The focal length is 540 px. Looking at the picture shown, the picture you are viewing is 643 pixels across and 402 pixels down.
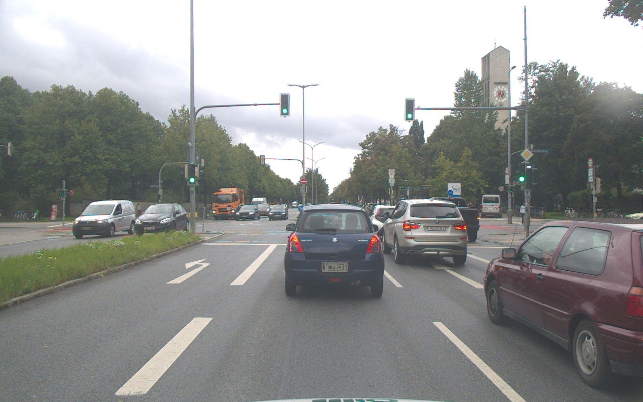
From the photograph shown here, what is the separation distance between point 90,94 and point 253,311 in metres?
63.6

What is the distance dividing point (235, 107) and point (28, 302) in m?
17.2

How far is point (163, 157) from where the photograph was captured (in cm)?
6192

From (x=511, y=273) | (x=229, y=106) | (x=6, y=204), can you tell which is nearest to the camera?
(x=511, y=273)

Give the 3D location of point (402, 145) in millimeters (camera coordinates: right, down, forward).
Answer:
(9290, -6106, 66736)

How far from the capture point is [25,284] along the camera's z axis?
845 cm

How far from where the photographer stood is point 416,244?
1337cm

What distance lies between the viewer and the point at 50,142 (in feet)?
192

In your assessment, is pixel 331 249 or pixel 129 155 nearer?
pixel 331 249

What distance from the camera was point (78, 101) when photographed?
200 feet

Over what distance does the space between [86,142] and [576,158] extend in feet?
171

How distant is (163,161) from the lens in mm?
61686

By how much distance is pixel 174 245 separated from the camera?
56.5 feet

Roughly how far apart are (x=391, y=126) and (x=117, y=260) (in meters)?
65.1

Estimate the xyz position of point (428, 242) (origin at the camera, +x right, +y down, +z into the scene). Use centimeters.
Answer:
(249, 105, 1329)

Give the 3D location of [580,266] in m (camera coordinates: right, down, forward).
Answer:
(2.61, 0.67, 5.55)

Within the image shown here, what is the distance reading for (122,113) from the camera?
6346 centimetres

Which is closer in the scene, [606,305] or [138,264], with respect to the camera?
[606,305]

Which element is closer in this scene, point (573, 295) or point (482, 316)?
point (573, 295)

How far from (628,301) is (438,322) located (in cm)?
307

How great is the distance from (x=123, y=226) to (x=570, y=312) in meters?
26.6

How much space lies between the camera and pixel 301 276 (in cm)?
846

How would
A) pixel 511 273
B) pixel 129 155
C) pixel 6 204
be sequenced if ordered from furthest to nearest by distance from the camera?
1. pixel 129 155
2. pixel 6 204
3. pixel 511 273
